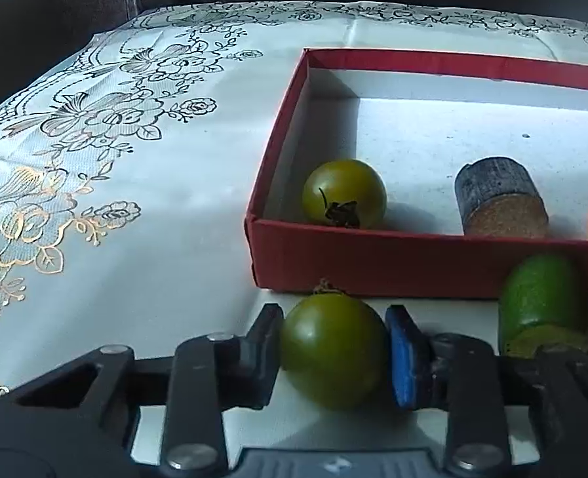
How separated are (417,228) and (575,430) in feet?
0.490

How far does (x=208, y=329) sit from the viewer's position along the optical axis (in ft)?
0.567

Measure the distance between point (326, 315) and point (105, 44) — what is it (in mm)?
448

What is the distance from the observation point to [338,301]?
0.135 meters

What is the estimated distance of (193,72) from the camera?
37.7 cm

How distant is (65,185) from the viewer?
0.250 m

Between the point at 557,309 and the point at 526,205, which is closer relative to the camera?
the point at 557,309

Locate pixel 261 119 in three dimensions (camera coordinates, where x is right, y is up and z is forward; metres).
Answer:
(-0.021, 0.074, 0.297)

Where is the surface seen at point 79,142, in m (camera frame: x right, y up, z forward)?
(-0.138, 0.059, 0.288)

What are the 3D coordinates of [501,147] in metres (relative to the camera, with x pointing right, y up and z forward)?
(0.117, 0.051, 0.255)

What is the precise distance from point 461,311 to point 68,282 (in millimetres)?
158

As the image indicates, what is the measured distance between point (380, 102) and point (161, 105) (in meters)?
0.148

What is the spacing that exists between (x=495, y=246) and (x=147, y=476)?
0.422 ft

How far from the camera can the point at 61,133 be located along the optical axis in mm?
299

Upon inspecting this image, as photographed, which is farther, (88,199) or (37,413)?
(88,199)

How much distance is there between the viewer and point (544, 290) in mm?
140

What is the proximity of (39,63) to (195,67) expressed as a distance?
1.443 ft

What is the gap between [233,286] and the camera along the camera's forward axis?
7.43 inches

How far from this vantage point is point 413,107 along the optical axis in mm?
295

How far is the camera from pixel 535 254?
0.150 metres

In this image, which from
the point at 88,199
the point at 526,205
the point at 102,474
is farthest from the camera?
the point at 88,199

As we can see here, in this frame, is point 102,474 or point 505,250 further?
point 505,250

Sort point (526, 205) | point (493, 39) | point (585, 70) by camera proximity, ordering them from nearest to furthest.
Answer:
1. point (526, 205)
2. point (585, 70)
3. point (493, 39)
